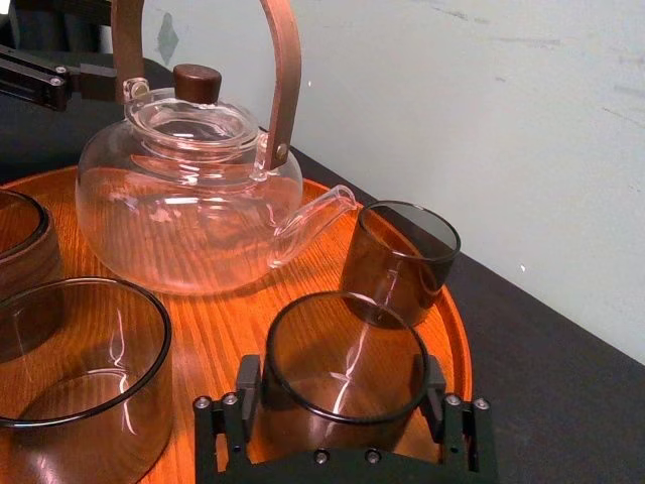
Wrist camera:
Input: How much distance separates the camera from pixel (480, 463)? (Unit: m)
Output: 0.135
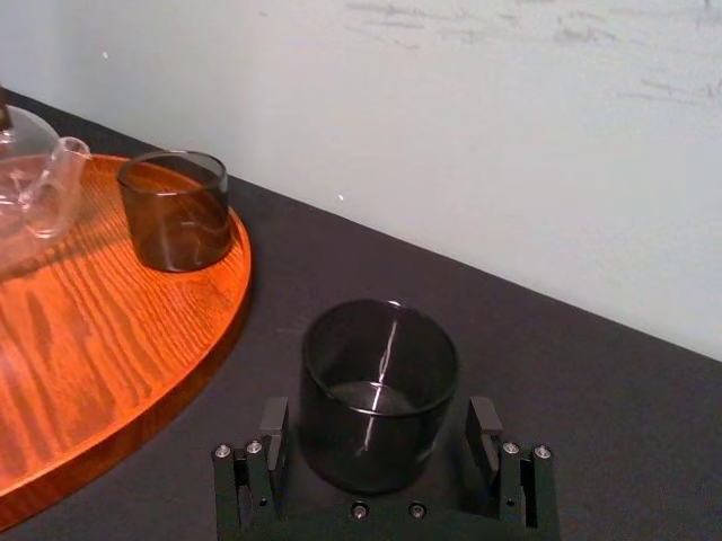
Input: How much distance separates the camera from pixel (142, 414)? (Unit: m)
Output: 0.198
